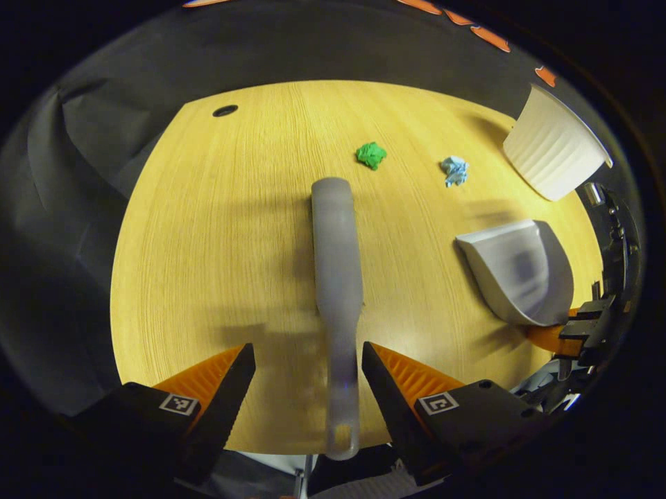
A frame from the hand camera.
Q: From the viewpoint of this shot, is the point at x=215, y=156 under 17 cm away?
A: no
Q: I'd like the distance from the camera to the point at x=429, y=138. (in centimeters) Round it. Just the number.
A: 34
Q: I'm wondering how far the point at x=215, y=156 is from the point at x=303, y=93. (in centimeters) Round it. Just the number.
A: 26
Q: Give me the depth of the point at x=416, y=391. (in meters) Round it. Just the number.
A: 0.08
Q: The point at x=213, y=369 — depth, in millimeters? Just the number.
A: 96
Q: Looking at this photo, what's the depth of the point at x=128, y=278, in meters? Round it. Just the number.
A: 0.19
